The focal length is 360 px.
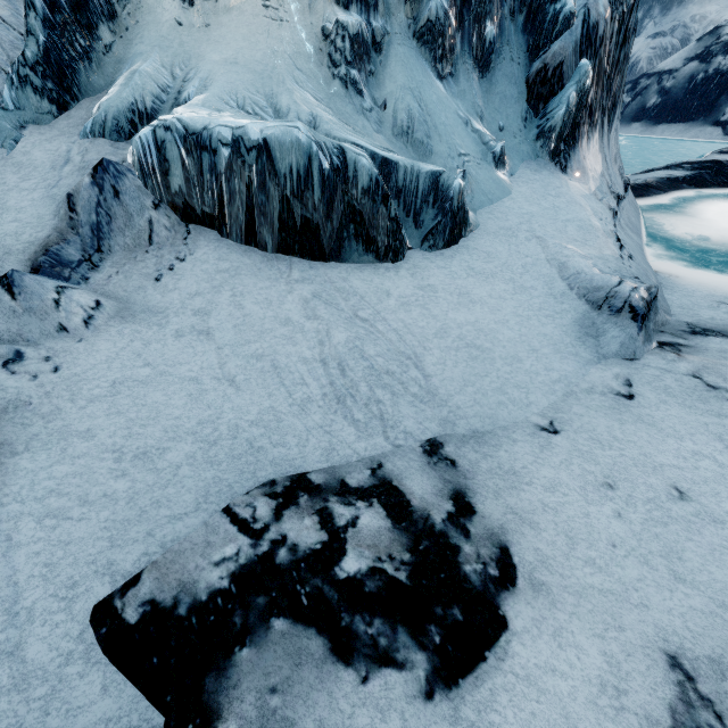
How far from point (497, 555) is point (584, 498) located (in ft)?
3.56

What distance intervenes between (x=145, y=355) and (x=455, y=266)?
4283 millimetres

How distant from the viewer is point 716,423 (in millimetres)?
3965

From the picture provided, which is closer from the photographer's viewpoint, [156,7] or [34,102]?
[34,102]

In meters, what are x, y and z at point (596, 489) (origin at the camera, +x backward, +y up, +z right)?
(-3.34, -1.15, 2.13)

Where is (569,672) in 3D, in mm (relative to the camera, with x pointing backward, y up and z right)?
(-2238, -1899, 1263)

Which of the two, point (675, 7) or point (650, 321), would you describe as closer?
point (650, 321)

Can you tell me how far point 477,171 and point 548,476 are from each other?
6.17 metres

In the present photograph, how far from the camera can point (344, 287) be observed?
15.5ft

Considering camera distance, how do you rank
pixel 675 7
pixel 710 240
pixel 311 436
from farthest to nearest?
pixel 675 7
pixel 710 240
pixel 311 436

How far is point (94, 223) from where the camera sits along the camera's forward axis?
411cm

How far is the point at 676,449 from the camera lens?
12.2ft

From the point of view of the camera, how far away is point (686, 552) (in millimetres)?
2908

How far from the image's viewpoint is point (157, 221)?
443 centimetres

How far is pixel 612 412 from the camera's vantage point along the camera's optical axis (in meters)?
4.10

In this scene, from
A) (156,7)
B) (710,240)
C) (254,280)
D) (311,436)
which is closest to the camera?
(311,436)

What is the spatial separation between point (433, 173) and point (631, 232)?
715 centimetres

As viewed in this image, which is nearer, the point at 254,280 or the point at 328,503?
the point at 328,503

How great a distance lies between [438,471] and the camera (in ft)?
11.0

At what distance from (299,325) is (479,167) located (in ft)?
18.3

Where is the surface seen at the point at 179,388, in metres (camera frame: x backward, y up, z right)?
(-3.44, -0.23, -1.74)

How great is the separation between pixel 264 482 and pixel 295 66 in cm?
649

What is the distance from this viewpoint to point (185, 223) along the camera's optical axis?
466 cm
